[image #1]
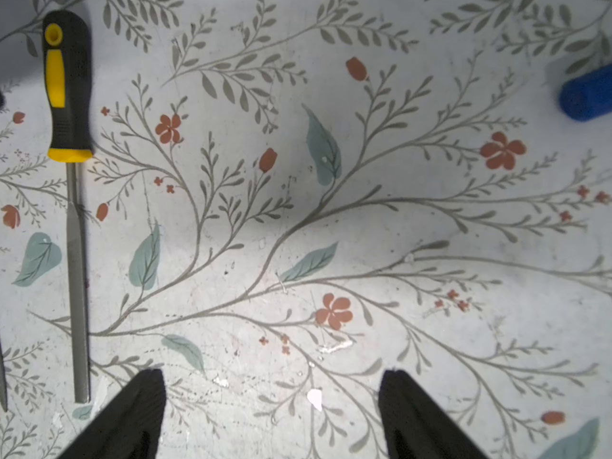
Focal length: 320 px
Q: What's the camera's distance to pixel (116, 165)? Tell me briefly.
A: Pixel (116, 165) sits 14.7 cm from the camera.
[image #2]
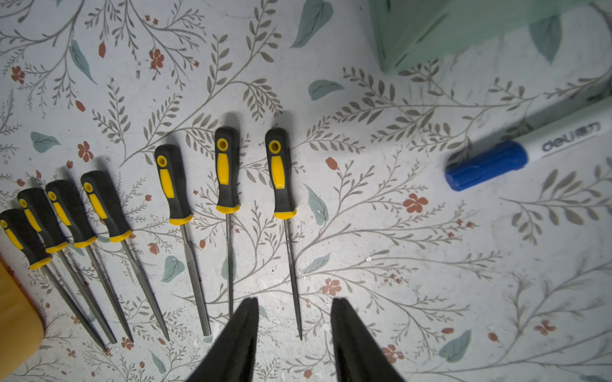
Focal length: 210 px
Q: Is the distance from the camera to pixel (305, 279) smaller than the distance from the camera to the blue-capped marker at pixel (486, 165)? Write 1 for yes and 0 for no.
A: 0
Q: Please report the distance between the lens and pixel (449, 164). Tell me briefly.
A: From the lens, pixel (449, 164) is about 14.5 cm away.
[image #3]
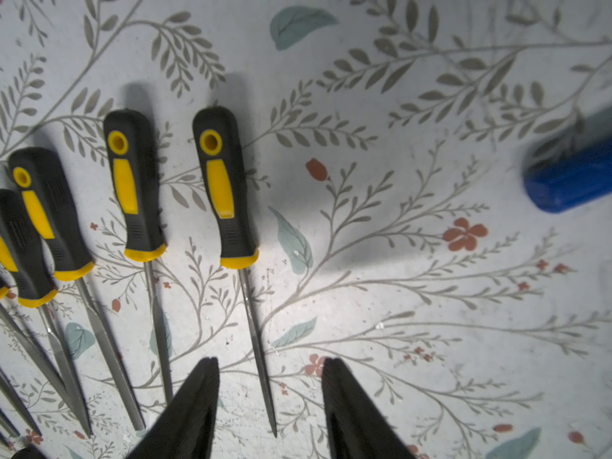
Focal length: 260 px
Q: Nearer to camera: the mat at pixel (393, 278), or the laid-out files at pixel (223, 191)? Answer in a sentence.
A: The mat at pixel (393, 278) and the laid-out files at pixel (223, 191) differ in depth, and the closer of them is the laid-out files.
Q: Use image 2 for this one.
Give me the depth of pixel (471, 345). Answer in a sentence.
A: The estimated depth of pixel (471, 345) from the camera is 17.1 cm.
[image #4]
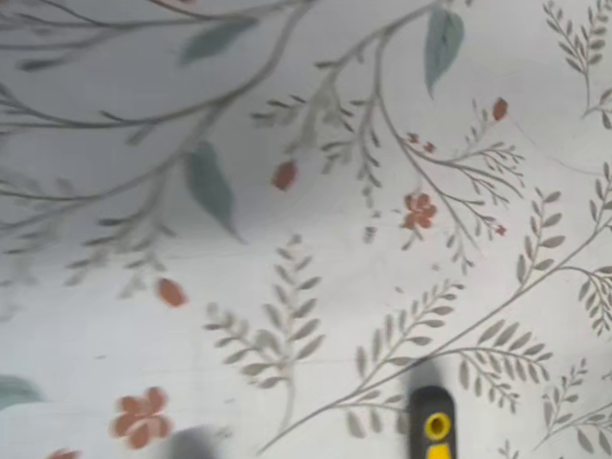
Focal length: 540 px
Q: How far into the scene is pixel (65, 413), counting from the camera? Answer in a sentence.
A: From the look of it, pixel (65, 413) is 18.4 cm from the camera.
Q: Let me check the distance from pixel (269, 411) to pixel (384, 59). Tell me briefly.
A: The 3D distance between pixel (269, 411) and pixel (384, 59) comes to 12.0 cm.
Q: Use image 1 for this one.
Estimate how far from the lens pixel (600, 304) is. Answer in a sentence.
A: Relative to the camera, pixel (600, 304) sits at a depth of 14.2 cm.
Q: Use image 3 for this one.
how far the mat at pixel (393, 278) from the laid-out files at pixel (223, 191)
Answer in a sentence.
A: The 3D distance between the mat at pixel (393, 278) and the laid-out files at pixel (223, 191) comes to 8.3 cm.
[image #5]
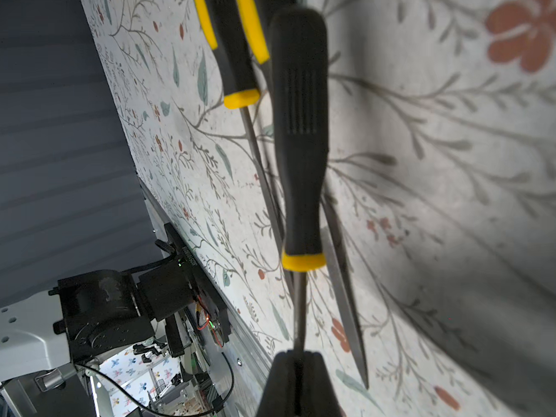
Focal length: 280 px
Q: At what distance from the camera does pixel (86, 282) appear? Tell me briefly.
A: Pixel (86, 282) is at a depth of 34.3 cm.
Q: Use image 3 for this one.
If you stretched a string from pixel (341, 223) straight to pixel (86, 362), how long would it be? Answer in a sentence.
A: The direct distance between pixel (341, 223) and pixel (86, 362) works out to 18.5 cm.
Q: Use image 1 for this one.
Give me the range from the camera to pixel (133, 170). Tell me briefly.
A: The camera is separated from pixel (133, 170) by 14.7 cm.
